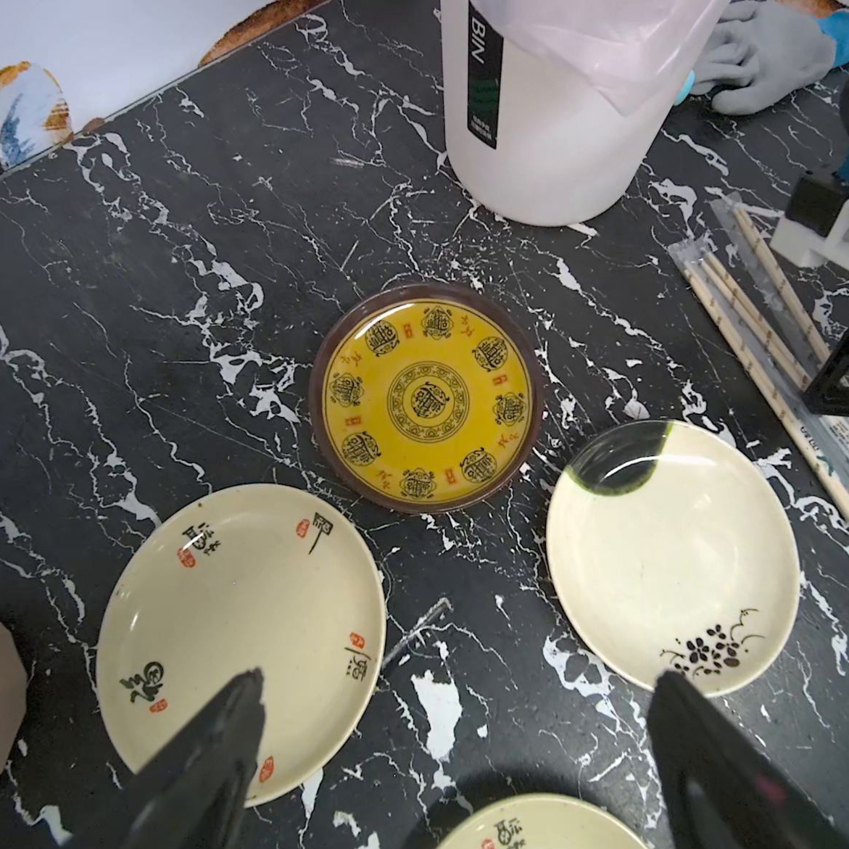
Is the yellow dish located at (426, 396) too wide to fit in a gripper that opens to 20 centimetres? No.
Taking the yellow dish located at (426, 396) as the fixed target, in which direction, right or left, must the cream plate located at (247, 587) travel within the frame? Right.
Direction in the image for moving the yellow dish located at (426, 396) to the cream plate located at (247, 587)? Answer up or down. Down.
